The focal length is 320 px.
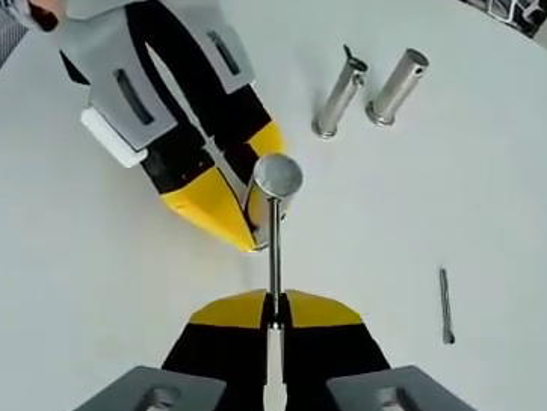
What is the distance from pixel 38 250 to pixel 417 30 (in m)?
0.45

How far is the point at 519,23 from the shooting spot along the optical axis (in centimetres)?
212.4

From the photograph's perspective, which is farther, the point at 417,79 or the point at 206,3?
the point at 417,79

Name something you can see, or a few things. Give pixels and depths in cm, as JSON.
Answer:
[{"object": "cotter pin", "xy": [274, 257], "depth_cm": 12.6}]

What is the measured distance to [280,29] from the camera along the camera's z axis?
0.889ft

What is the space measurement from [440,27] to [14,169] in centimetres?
52.3

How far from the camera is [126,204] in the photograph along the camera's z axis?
170 millimetres

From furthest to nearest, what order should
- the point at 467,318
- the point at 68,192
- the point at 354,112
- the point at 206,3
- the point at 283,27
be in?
1. the point at 283,27
2. the point at 354,112
3. the point at 467,318
4. the point at 68,192
5. the point at 206,3

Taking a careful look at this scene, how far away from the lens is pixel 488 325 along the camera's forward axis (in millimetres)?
184

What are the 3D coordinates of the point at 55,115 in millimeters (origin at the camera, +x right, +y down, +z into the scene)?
(-155, -57, 181)

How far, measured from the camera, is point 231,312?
3.79 inches

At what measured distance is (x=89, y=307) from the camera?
14.2 cm

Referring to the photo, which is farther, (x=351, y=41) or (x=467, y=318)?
(x=351, y=41)

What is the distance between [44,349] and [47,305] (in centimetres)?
2.5

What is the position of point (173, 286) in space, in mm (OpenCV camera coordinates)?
(-51, 44, 158)

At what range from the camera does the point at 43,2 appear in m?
0.09

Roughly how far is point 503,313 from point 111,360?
10.35 inches

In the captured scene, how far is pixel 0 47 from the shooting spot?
0.19m
